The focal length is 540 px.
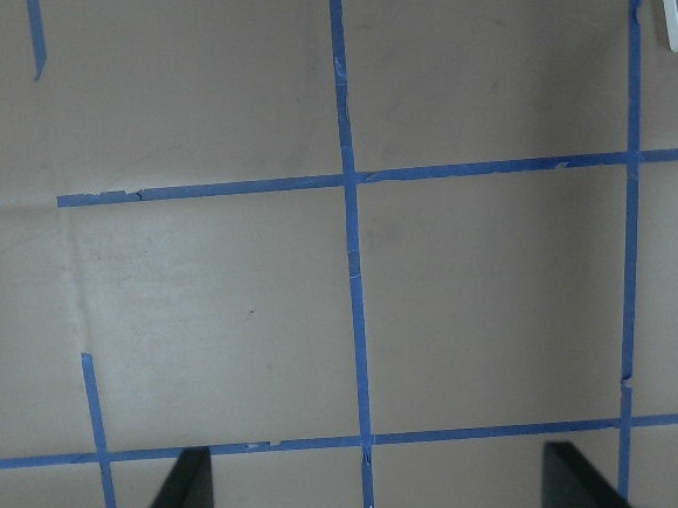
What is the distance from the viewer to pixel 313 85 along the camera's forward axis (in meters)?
0.44

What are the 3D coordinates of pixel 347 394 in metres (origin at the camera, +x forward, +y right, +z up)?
(0.492, 0.008, -0.128)

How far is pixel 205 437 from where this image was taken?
500mm

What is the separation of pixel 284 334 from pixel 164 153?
0.613 ft

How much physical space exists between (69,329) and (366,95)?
1.089 ft

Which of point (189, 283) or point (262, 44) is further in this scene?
point (189, 283)

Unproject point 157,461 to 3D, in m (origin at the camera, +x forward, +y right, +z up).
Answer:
(0.504, -0.170, -0.195)

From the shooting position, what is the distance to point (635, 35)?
1.431 feet

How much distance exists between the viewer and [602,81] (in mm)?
443

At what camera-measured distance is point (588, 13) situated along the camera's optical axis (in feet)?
1.42

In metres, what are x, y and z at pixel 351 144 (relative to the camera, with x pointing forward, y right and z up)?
(0.452, 0.010, 0.092)

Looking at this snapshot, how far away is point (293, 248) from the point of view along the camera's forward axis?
0.47 meters

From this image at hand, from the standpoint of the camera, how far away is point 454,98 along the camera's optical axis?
0.45 m

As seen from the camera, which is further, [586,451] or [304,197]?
[586,451]

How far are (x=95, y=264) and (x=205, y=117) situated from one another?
16.1cm

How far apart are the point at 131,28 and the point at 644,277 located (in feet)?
1.58

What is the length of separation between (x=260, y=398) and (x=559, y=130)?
0.35 m

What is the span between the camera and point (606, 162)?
1.491 ft

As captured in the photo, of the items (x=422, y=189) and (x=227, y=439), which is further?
(x=227, y=439)

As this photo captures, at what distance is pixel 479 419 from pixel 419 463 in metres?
0.07

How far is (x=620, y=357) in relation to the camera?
19.09 inches
